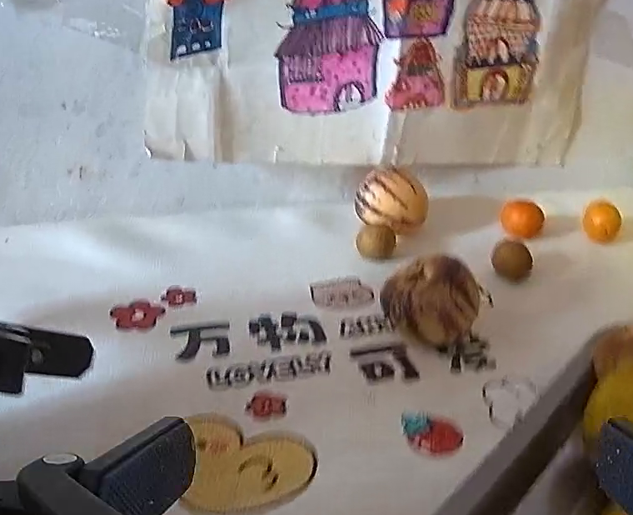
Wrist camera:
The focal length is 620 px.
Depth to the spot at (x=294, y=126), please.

Roughly 0.46 m.

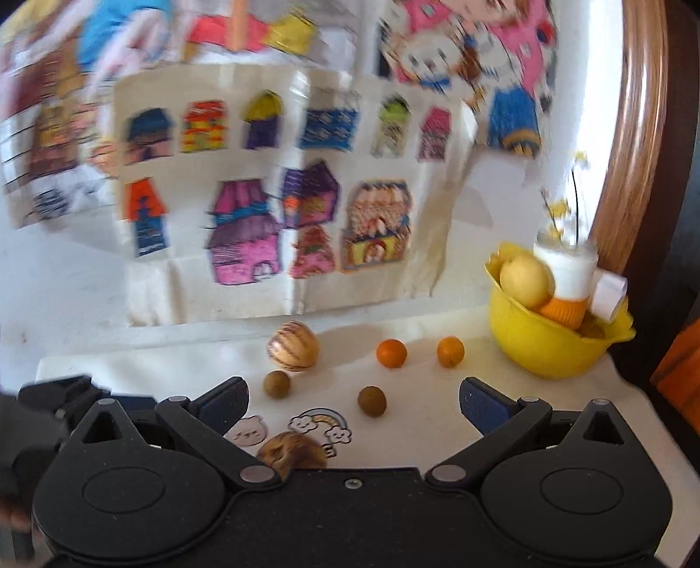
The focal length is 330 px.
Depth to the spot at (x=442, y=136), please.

Roughly 0.31 m.

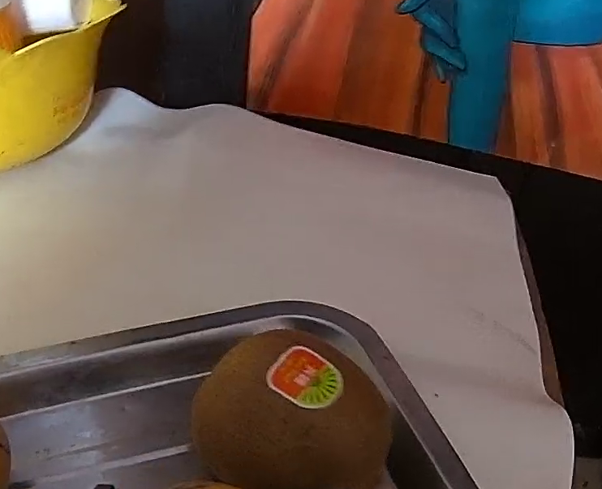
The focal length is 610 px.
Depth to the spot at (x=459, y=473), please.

Roughly 0.19 m.

